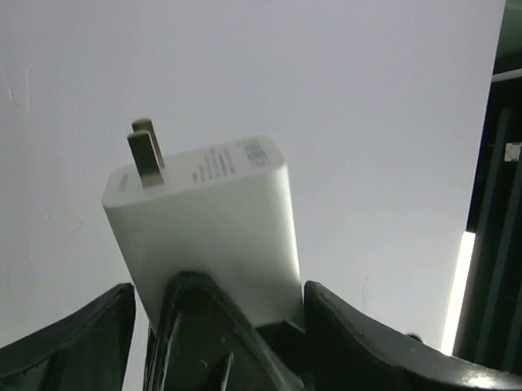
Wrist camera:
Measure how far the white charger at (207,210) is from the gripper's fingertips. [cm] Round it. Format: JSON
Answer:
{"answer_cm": 5}
